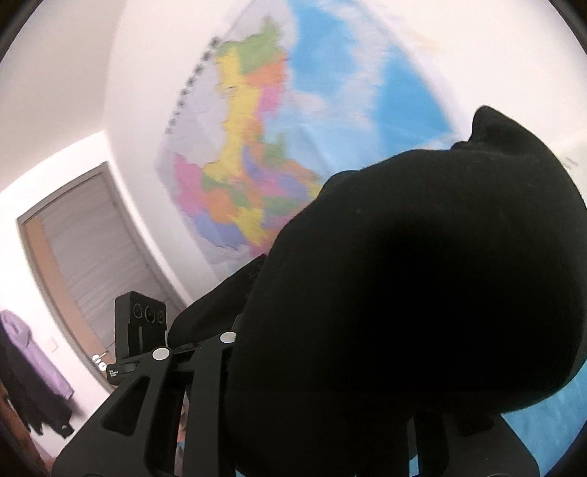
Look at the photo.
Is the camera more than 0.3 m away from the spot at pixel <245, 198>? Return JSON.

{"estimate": true}

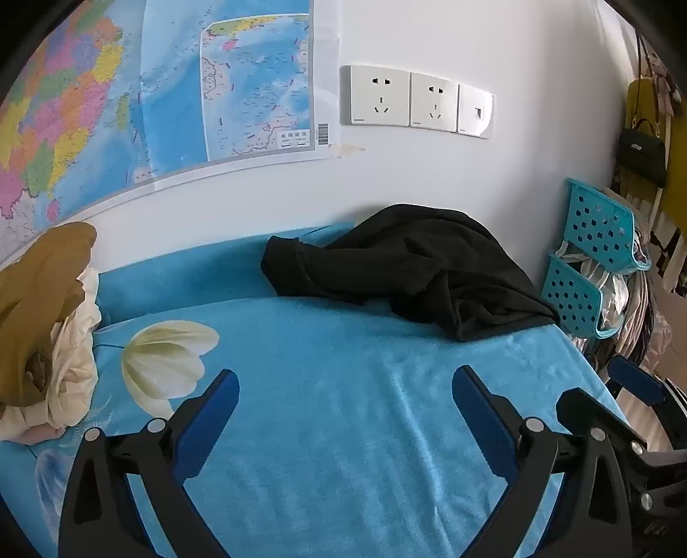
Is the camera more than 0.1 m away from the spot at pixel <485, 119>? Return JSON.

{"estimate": true}

